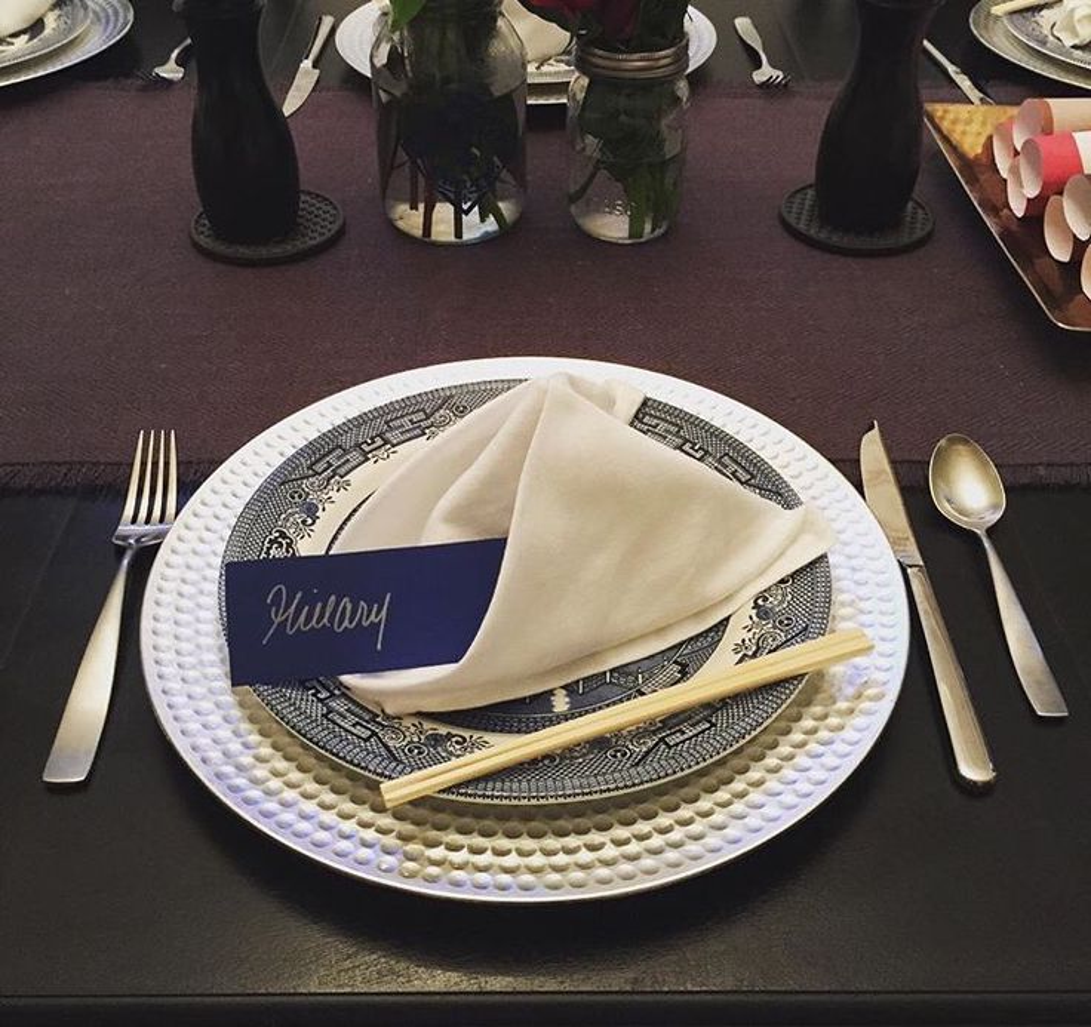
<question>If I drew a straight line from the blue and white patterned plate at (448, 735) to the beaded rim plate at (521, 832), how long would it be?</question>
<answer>0.053 m</answer>
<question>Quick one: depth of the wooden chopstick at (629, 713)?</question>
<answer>0.763 m</answer>
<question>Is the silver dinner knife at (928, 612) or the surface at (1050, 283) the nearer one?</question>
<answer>The silver dinner knife at (928, 612)</answer>
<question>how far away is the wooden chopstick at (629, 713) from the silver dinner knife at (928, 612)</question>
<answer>0.172 m</answer>
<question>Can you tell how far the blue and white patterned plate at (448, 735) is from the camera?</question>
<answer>0.763 m</answer>
